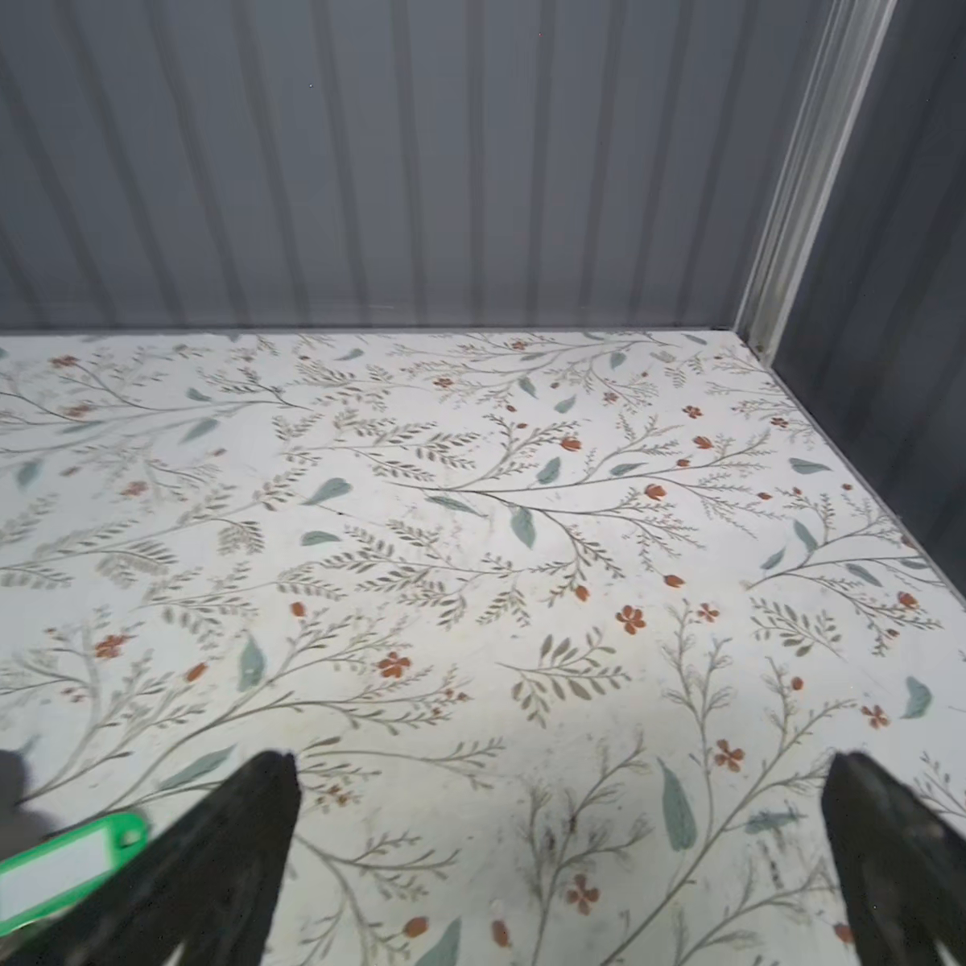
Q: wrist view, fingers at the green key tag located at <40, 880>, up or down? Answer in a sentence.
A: Pointing the TCP at the green key tag located at <40, 880> means moving it in the image down.
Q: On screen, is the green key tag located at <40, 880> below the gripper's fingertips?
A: Yes.
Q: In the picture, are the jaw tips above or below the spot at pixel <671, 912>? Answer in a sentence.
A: In the picture, the jaw tips are above the spot at pixel <671, 912>.
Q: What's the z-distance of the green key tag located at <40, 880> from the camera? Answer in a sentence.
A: The z-distance from the camera to the green key tag located at <40, 880> is 19.9 cm.
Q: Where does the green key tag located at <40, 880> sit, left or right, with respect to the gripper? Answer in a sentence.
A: The lateral correction needed for the green key tag located at <40, 880> is to the left.
